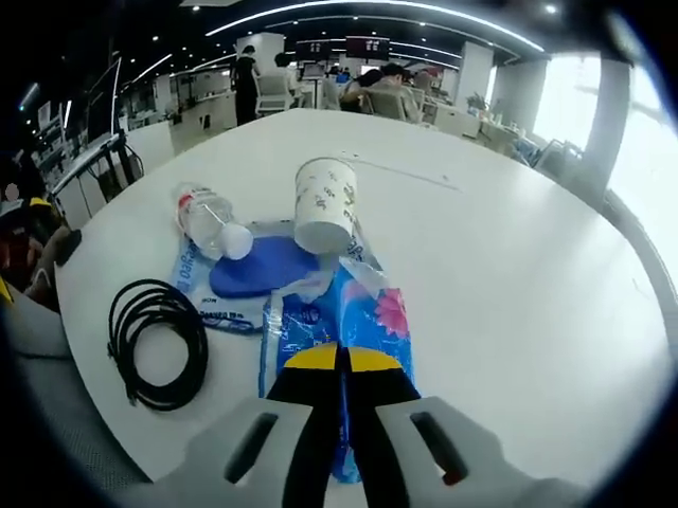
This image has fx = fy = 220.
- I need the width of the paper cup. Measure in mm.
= 55
